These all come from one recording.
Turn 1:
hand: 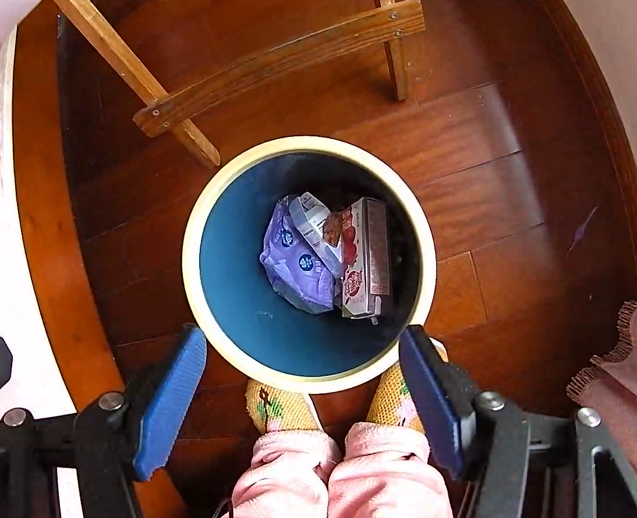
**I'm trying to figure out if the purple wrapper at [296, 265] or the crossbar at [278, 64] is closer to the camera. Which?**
the crossbar

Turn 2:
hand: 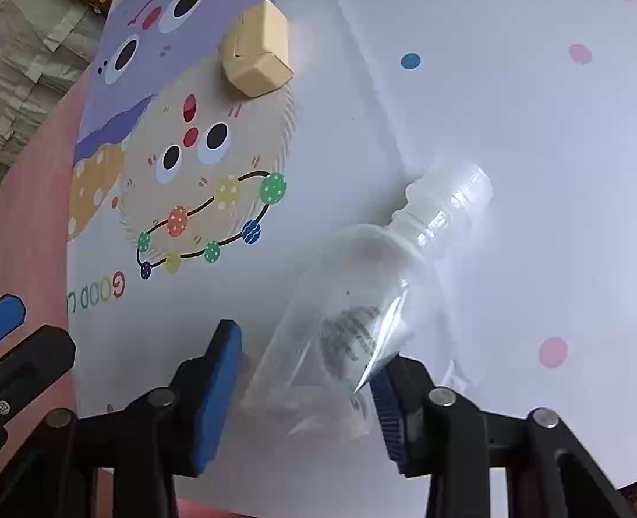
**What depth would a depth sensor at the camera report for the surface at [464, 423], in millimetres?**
70 mm

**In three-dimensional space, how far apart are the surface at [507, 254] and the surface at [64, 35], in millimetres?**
1758 mm

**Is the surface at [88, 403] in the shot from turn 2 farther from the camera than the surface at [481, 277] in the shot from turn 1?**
no

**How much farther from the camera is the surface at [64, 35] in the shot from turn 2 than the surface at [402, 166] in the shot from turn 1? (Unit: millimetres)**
407 mm

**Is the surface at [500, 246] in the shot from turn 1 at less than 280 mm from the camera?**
no

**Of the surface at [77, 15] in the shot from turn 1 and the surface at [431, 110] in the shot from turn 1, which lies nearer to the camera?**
the surface at [77, 15] in the shot from turn 1

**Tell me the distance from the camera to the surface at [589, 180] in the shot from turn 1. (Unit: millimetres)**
551 mm

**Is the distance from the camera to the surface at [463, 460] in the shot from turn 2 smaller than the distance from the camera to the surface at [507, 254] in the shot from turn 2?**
yes

